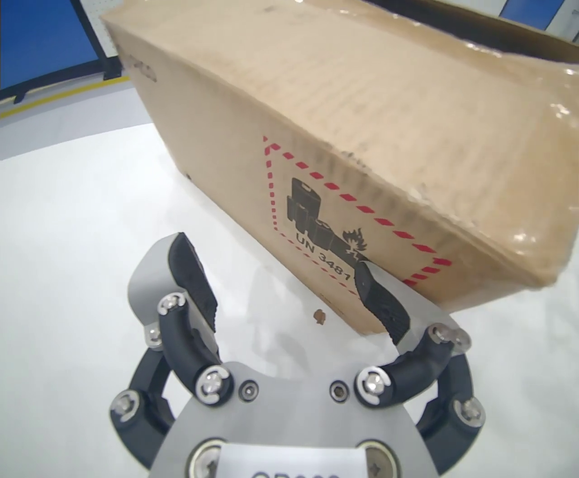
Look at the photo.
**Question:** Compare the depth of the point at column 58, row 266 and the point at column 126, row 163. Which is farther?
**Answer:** point at column 126, row 163

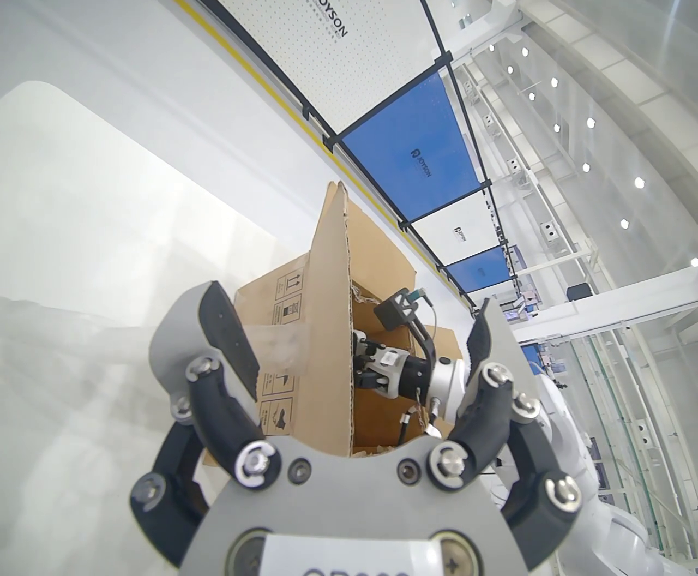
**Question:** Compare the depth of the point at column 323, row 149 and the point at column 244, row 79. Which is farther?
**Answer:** point at column 323, row 149

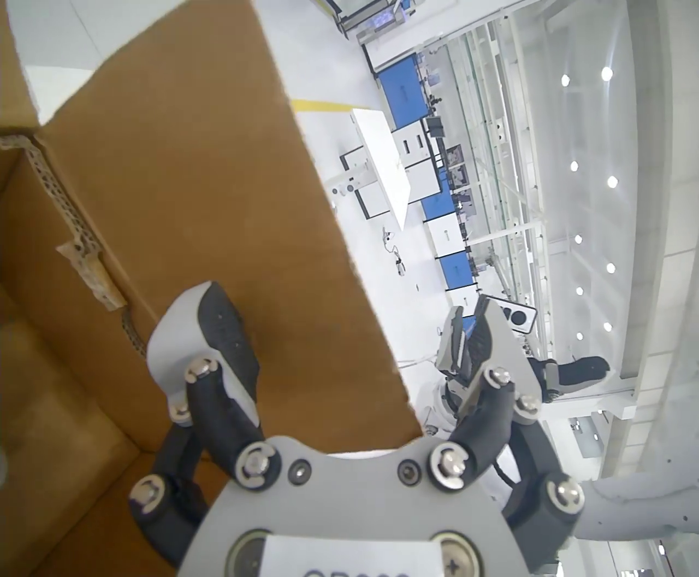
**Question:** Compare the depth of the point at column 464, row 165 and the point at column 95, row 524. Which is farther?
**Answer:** point at column 464, row 165

